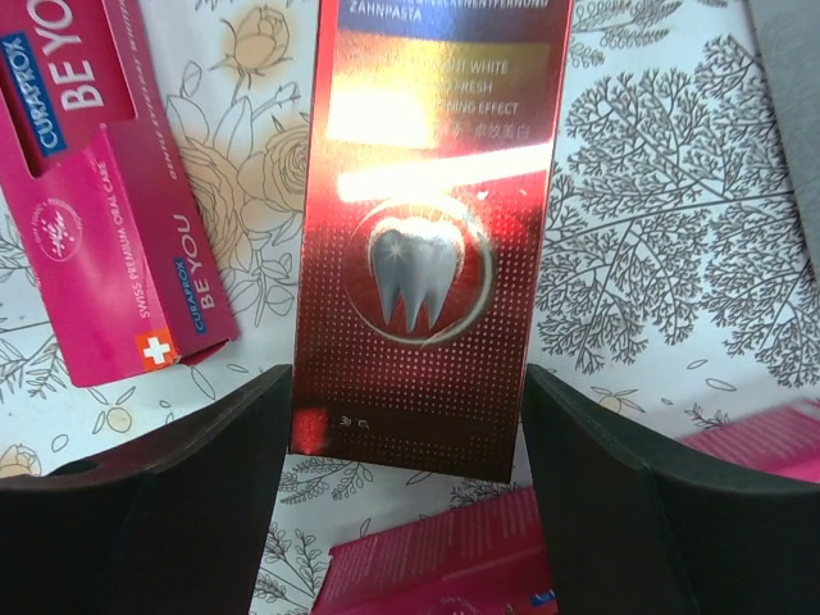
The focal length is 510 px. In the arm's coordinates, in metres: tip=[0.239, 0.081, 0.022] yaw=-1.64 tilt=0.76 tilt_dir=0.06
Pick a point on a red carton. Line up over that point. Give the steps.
Red carton: at (437, 95)
Spot straight below the gripper: (405, 377)
Gap right in the image ≈ 0.011 m
Gap up in the image ≈ 0.072 m
Image right, in the arm's axes = (cos(yaw), sin(yaw)) = (cos(-1.64), sin(-1.64)) = (-0.069, -0.998)
Image up, in the arm's axes = (-sin(yaw), cos(yaw)) = (0.998, -0.069)
Move = gap right · image right + gap up · image up = 0.011 · (-0.069, -0.998) + 0.072 · (0.998, -0.069) = (0.071, -0.016) m
Goal = tip + move = (0.239, 0.081) + (0.071, -0.016) = (0.310, 0.065) m
Distance to move = √(0.071² + (-0.016)²) = 0.073 m
Lined up to begin with (within 0.02 m)? 0.073 ≥ 0.02, so no
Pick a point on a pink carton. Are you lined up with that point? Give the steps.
Pink carton: at (92, 176)
Spot straight below the gripper: (405, 377)
Gap right in the image ≈ -0.076 m
Gap up in the image ≈ 0.056 m
Image right, in the arm's axes = (cos(yaw), sin(yaw)) = (cos(-1.64), sin(-1.64)) = (-0.069, -0.998)
Image up, in the arm's axes = (-sin(yaw), cos(yaw)) = (0.998, -0.069)
Move = gap right · image right + gap up · image up = -0.076 · (-0.069, -0.998) + 0.056 · (0.998, -0.069) = (0.061, 0.072) m
Goal = tip + move = (0.239, 0.081) + (0.061, 0.072) = (0.300, 0.153) m
Distance to move = √(0.061² + 0.072²) = 0.094 m
Lined up (within 0.02 m)? 0.094 ≥ 0.02, so no
